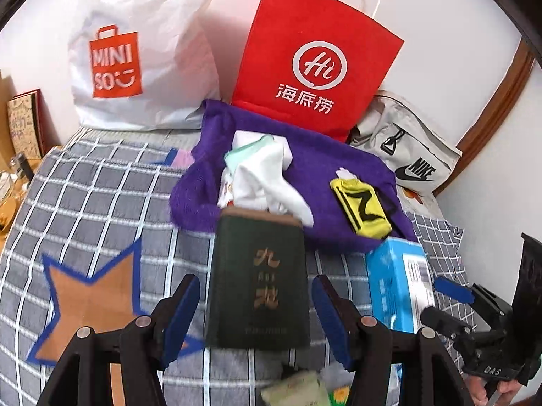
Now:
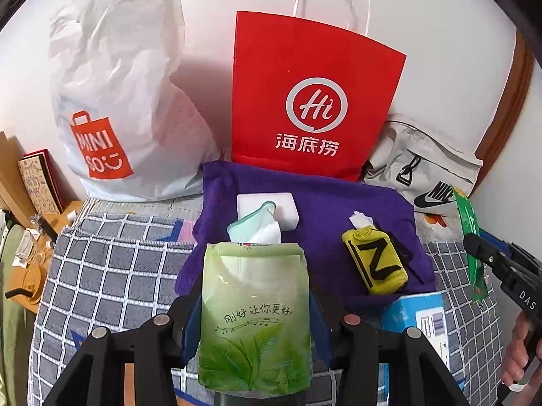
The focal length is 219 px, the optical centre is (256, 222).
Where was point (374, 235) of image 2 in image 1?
[360, 186]
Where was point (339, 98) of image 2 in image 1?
[341, 62]
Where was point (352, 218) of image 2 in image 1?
[338, 172]
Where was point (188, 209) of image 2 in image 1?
[184, 141]
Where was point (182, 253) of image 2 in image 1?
[174, 177]
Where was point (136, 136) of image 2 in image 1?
[159, 53]
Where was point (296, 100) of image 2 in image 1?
[302, 57]
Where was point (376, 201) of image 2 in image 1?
[361, 163]
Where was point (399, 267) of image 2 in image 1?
[384, 218]
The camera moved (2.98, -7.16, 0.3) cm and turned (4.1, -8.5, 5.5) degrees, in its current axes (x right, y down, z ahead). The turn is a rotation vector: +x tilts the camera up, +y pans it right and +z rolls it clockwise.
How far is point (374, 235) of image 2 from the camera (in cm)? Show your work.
Same point in image 1: (360, 186)
Lens distortion: too large to triangulate
Depth by eye ≈ 28.1 cm
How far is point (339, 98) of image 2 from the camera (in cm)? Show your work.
Same point in image 1: (341, 62)
Lens distortion: too large to triangulate
Depth by eye ≈ 23.9 cm
